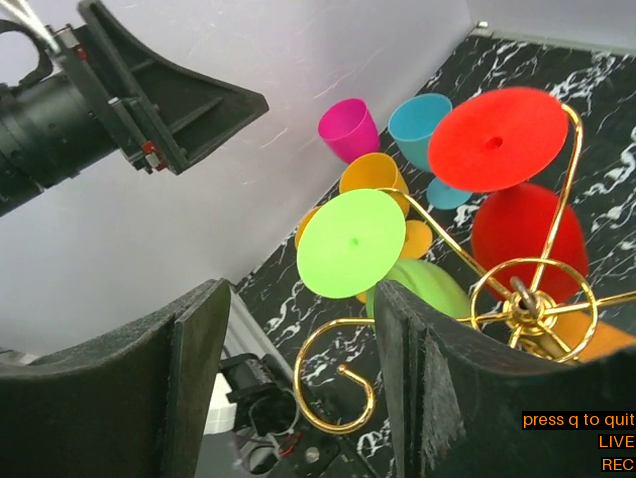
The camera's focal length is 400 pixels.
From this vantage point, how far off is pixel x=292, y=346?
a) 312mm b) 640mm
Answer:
b
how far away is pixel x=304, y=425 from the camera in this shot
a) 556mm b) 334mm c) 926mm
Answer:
a
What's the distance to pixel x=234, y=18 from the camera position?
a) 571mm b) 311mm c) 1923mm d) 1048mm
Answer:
a
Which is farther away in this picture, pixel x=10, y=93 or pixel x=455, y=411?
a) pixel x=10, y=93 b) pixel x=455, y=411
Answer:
a
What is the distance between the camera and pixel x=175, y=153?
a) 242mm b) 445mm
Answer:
a
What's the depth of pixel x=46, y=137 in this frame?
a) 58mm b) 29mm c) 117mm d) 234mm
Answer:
d
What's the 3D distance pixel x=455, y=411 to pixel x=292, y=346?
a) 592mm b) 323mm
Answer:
a
